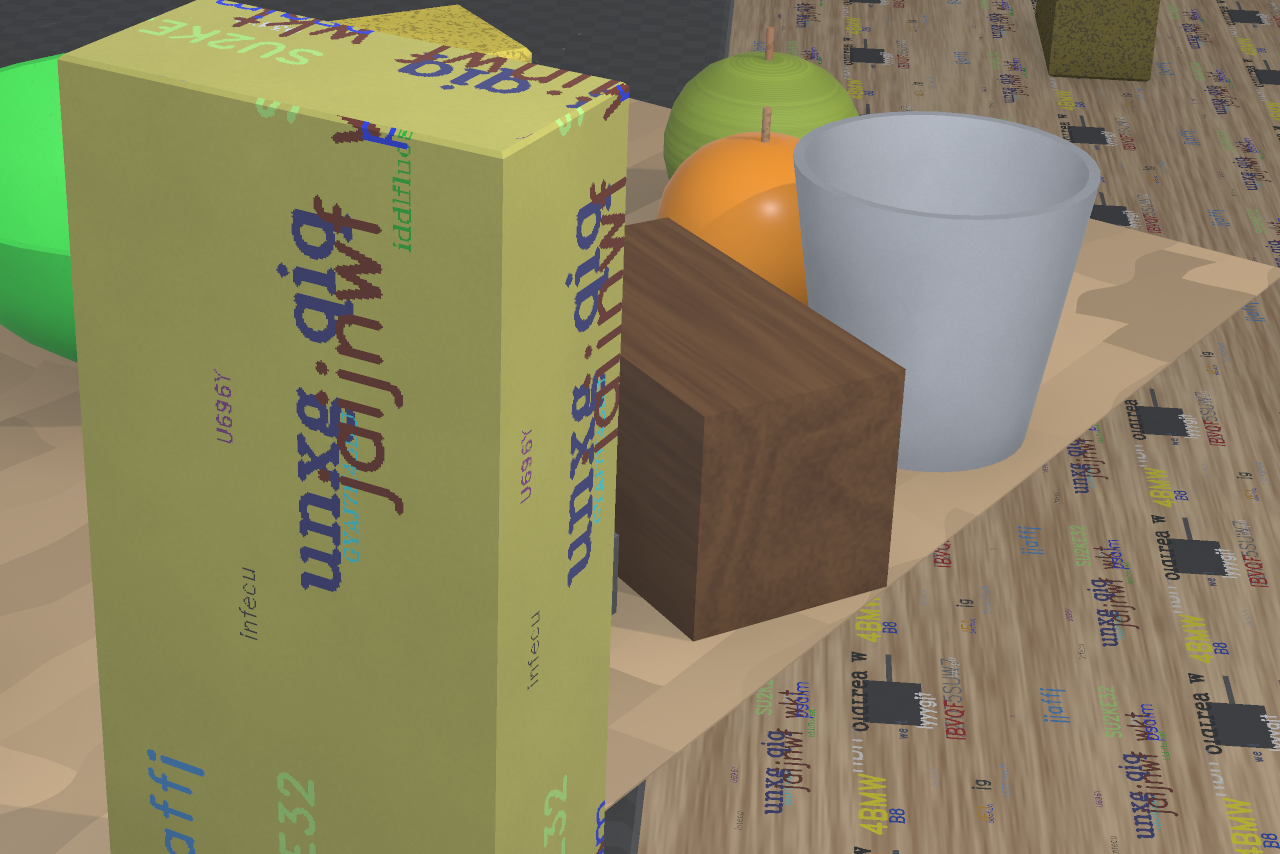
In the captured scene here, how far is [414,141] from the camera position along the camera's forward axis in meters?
0.40

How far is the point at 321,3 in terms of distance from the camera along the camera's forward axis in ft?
3.43

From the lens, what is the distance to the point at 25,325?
690mm

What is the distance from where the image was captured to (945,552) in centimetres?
190.1

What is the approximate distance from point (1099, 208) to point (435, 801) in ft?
7.07

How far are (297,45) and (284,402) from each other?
5.9 cm

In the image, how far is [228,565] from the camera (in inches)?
17.74

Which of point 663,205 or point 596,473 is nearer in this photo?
point 596,473

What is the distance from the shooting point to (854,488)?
2.028 ft

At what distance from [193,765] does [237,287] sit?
0.10m

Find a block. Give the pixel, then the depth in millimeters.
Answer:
(745, 442), 594 millimeters

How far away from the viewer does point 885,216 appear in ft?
2.14

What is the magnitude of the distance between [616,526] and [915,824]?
999mm

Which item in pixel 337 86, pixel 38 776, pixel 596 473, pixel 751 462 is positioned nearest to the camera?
pixel 337 86

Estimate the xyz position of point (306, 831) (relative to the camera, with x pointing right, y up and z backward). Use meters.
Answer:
(-0.060, -0.072, -0.467)

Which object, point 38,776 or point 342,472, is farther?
point 38,776

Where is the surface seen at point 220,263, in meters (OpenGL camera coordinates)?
(-0.068, 0.027, -0.425)

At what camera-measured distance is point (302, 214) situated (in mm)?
413
